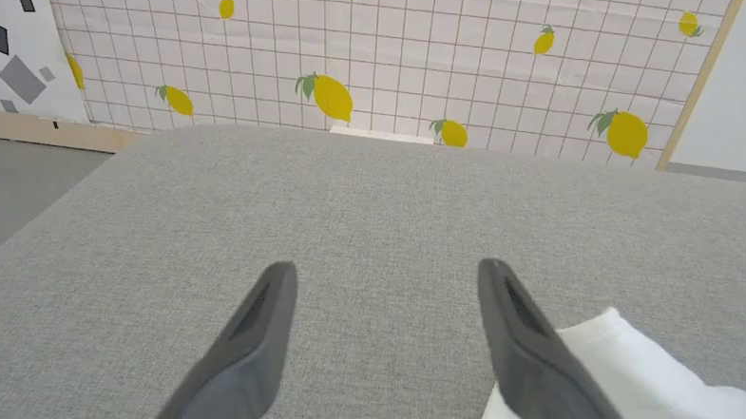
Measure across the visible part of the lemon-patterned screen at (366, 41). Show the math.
Physical size ≈ 125.1 cm
Edges: (63, 41), (713, 41)
Size in the image = 713 − 63 = 650 px
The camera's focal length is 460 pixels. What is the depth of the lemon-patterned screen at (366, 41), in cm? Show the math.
Distance = focal length × physical size ÷ size in the image = 460 × 125.1 ÷ 650 = 88.5 cm
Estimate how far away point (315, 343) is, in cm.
24.4
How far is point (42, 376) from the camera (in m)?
0.226
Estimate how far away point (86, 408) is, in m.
0.213
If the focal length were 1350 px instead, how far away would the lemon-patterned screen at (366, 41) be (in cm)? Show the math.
Distance = focal length × physical size ÷ size in the image = 1350 × 125.1 ÷ 650 = 259.8 cm
